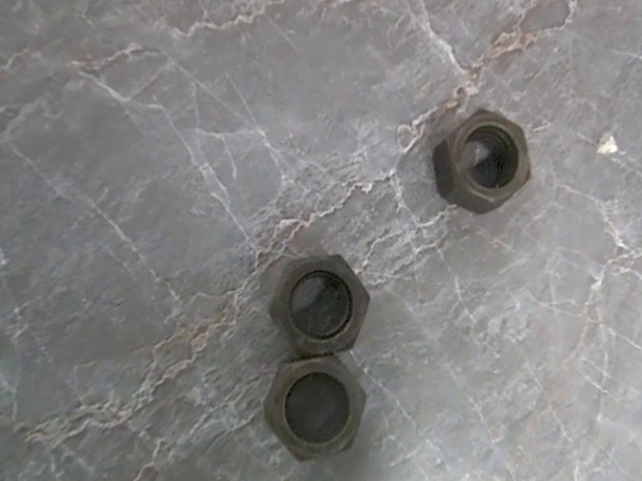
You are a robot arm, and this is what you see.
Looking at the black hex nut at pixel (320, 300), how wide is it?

0.022 meters

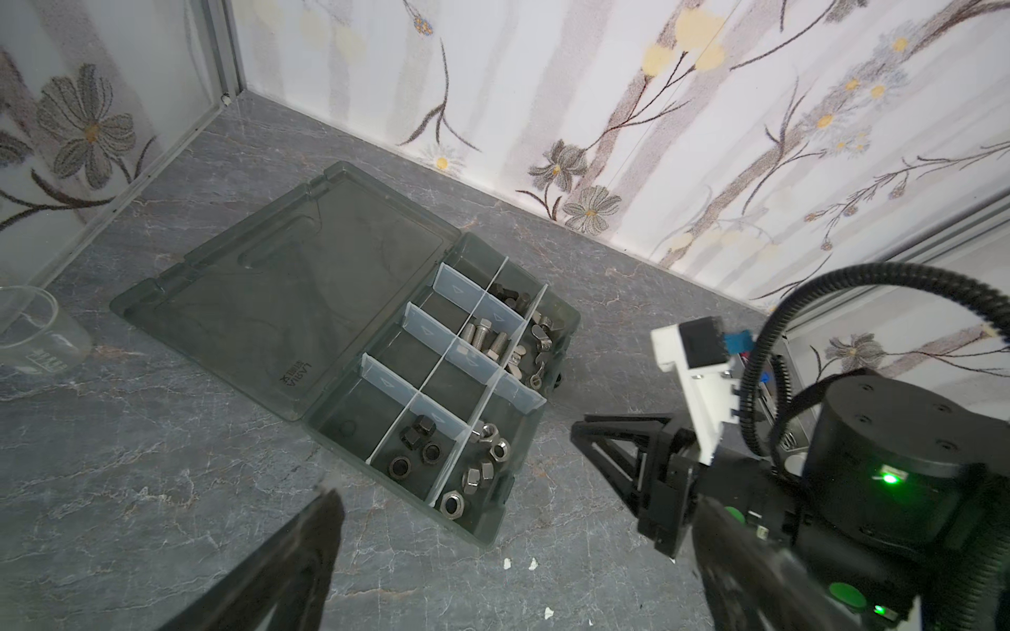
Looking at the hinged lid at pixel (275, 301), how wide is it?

0.197 meters

